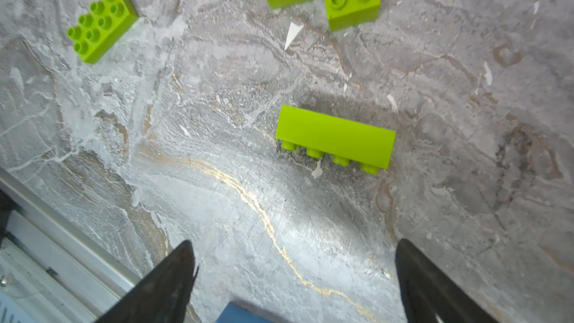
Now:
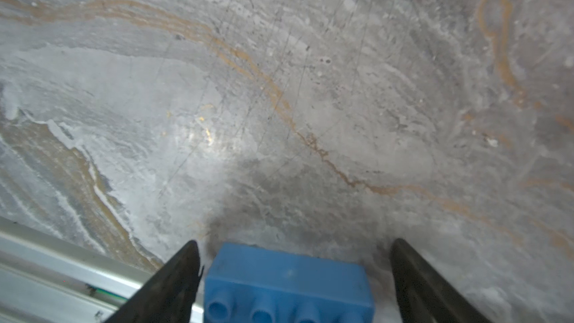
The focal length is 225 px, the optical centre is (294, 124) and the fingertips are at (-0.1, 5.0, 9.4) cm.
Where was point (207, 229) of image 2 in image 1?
[220, 292]
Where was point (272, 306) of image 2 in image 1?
out of view
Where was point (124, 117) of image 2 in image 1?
[188, 217]
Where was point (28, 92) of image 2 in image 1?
[145, 194]
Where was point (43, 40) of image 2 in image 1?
[159, 171]
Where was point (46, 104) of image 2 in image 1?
[152, 202]
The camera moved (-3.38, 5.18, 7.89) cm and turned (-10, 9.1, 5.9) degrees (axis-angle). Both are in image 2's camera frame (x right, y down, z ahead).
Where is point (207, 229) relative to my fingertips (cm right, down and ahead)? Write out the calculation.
In image 1: (220, 292)
Lens distortion: small, but non-square pixels can throw off triangulation
Estimated depth ≈ 10.2 cm
Right of the camera ≈ -3.9 cm
Down from the camera ≈ 4.5 cm
From the fingertips = (right, down, depth) − fingertips = (-3.9, 4.5, 10.2) − (-0.1, 5.0, 9.4) = (-3.8, -0.5, 0.8) cm
Between the fingers? maybe
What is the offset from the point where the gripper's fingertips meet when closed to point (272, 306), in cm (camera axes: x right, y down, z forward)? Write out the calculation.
In image 1: out of view, so can't triangulate
Estimated depth ≈ 8.1 cm
Right of the camera ≈ -0.8 cm
Down from the camera ≈ 6.1 cm
From the fingertips = (right, down, depth) − fingertips = (-0.8, 6.1, 8.1) − (-0.1, 5.0, 9.4) = (-0.7, 1.1, -1.3) cm
Between the fingers? yes
